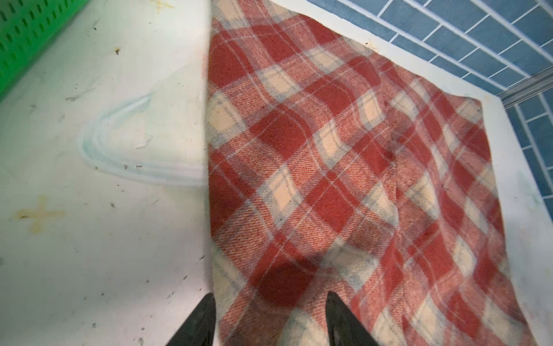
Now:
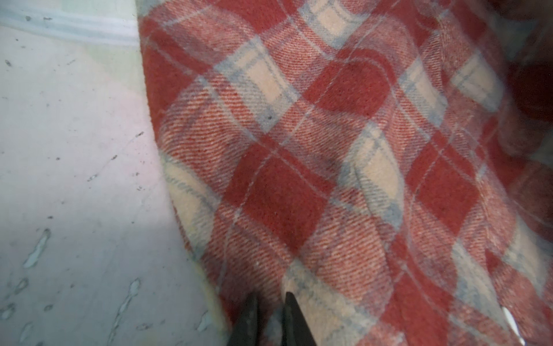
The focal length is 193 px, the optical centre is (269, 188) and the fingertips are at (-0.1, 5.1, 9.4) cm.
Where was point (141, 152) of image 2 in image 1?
[202, 272]
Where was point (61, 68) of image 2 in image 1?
[149, 207]
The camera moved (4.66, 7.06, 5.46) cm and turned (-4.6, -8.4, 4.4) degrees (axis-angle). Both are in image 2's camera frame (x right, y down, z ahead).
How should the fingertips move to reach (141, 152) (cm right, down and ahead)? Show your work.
Match in image 1: (202, 272)
Lens distortion: small, but non-square pixels can throw off triangulation
Estimated depth ~ 10.8 cm
Right of the camera = (x - centre x) * depth / focal length = (141 - 269) * 10.8 / 193 = -7.2 cm
Down from the camera = (y - centre y) * depth / focal length = (152 - 188) * 10.8 / 193 = -2.0 cm
Offset = (right, down, depth) - fingertips = (-7.2, -2.0, 10.8) - (-0.1, 5.1, 9.4) = (-7.1, -7.1, 1.4) cm
If I closed now, would that point be between the fingertips? no
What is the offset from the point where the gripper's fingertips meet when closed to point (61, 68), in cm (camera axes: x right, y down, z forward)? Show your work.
Match in image 1: (149, 207)
Lens distortion: small
Corrected for the turn = (149, 207) rotated by (4.6, 8.4, -4.4) degrees = (187, 198)
Parallax in y = 198 - 68 = 130 px
Pixels from centre = 198 - 188 = 10 px
Depth = (focal length * move down - pixels from centre * move ahead) / parallax = (193 * 7.06 - 10 * 5.46) / 130 = (1362.58 - 54.6) / 130 = 1307.98 / 130 = 10.1 cm
Right of the camera ~ -10.8 cm
Down from the camera ~ -5.9 cm
Offset = (right, down, depth) - fingertips = (-10.8, -5.9, 10.1) - (-0.1, 5.1, 9.4) = (-10.7, -11.0, 0.7) cm
If I closed now, would that point be between the fingertips? no
